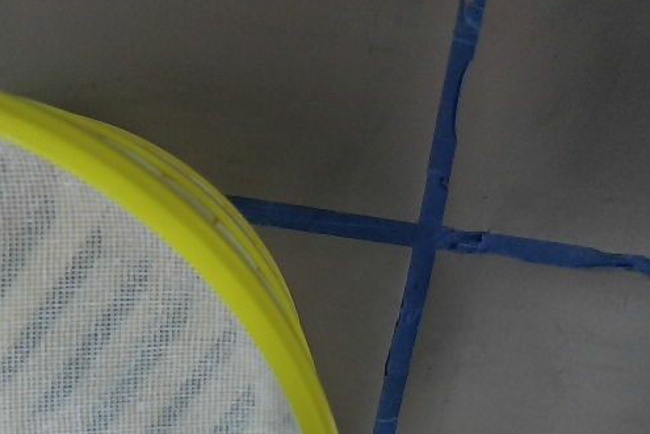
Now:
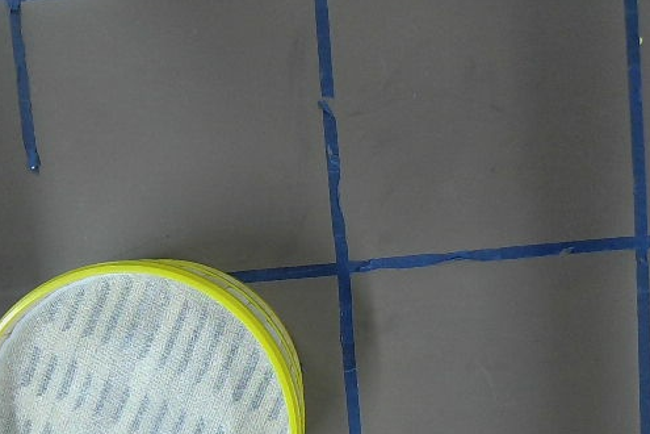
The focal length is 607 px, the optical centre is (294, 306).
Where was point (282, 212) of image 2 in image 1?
[343, 96]
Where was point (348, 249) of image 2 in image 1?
[447, 203]
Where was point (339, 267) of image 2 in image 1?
[421, 233]
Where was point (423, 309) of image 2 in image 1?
[542, 344]
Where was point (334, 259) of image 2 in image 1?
[416, 217]
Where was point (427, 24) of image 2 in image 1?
out of view
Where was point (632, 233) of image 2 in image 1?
out of view
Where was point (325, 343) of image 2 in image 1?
[354, 366]
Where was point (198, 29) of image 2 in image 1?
out of view
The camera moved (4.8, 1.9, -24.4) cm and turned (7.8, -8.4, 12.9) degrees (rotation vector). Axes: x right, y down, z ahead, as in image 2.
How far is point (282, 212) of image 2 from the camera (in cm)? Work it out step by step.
Match in image 1: (343, 96)
Lens distortion: small
Without the rotation = (343, 96) rotated by (-7.8, 8.4, -12.9) degrees = (392, 166)
Parallax in x = 392 - 282 = 110 px
Pixels from centre = 392 - 294 = 98 px
Depth = (focal length · move right - pixels from centre · move ahead) / parallax = (607 · 4.8 - 98 · (-24.4)) / 110 = (2913.6 - (-2391.2)) / 110 = 5304.8 / 110 = 48.2 cm
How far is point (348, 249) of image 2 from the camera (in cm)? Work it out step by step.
Match in image 1: (447, 203)
Lens distortion: small
Without the rotation = (447, 203) rotated by (-7.8, 8.4, -12.9) degrees = (523, 241)
Parallax in x = 523 - 348 = 175 px
Pixels from centre = 523 - 294 = 229 px
Depth = (focal length · move right - pixels from centre · move ahead) / parallax = (607 · 4.8 - 229 · (-24.4)) / 175 = (2913.6 - (-5587.6)) / 175 = 8501.2 / 175 = 48.6 cm
